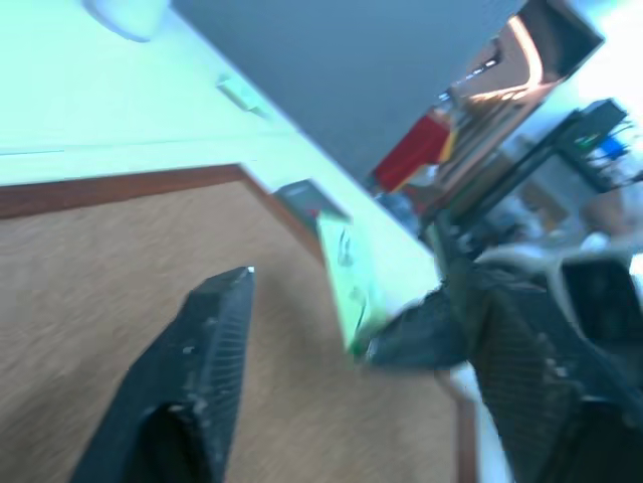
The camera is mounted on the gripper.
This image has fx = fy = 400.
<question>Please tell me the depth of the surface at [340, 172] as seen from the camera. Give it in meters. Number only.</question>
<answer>0.666</answer>
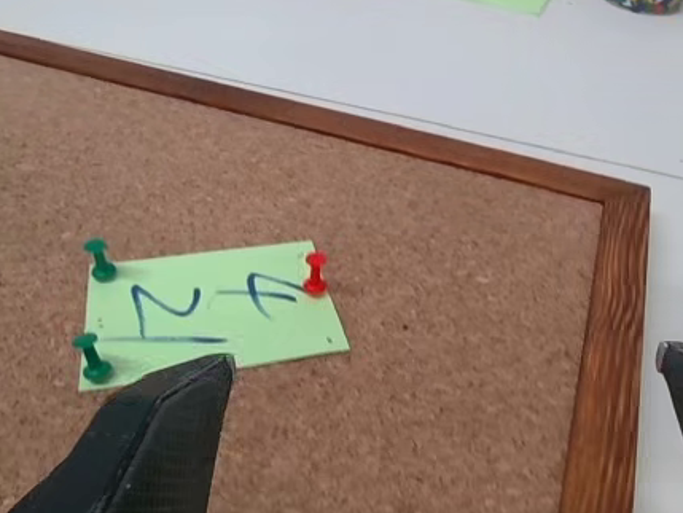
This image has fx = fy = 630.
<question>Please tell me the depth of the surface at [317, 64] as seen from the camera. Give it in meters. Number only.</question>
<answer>0.348</answer>
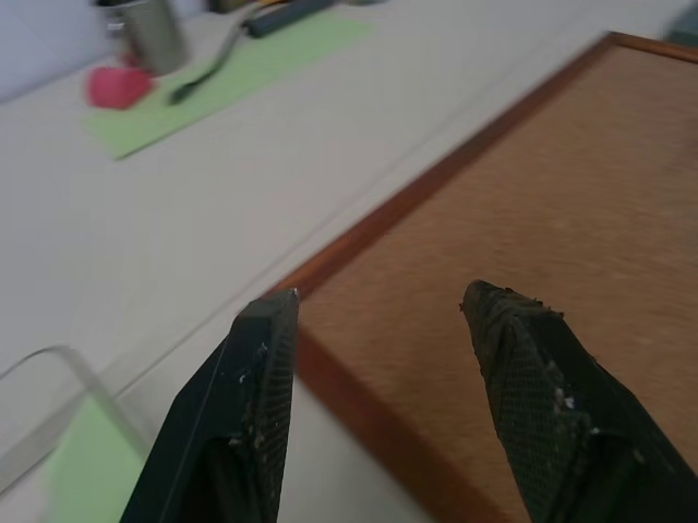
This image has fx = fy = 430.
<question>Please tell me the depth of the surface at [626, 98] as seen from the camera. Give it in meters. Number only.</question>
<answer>0.310</answer>
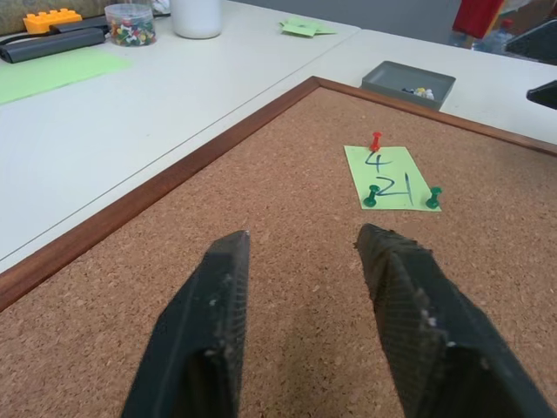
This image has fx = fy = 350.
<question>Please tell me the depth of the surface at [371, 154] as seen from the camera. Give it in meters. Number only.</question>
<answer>0.260</answer>
